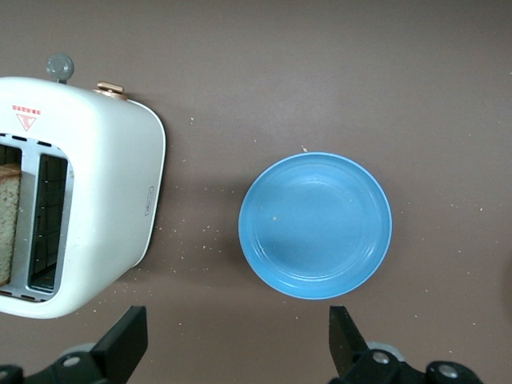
Query: Which item is closer to the fingertips of the robot's gripper, the bread slice or the white toaster?
Result: the white toaster
Query: In this photo, would you say the blue plate at 315,219 is down or up from the white toaster?
Result: down
Query: Is the blue plate at 315,219 to the right or left of the gripper in the image?
Result: right
Query: To reach the blue plate at 315,219, which is stationary, would the white toaster move closer to the camera or farther from the camera?
Result: farther
